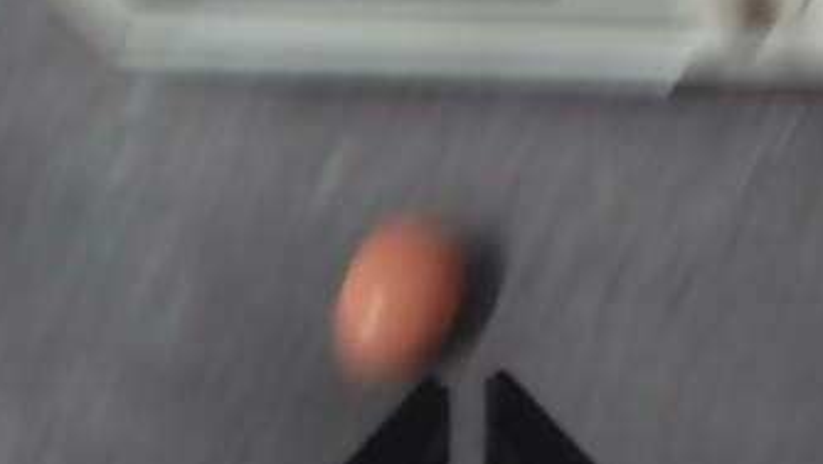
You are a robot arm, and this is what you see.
Q: width of the egg in inches? Number only.
A: 1.7
Q: Please tell me how long the egg is. Report lengths in inches. Number only.
A: 2.4
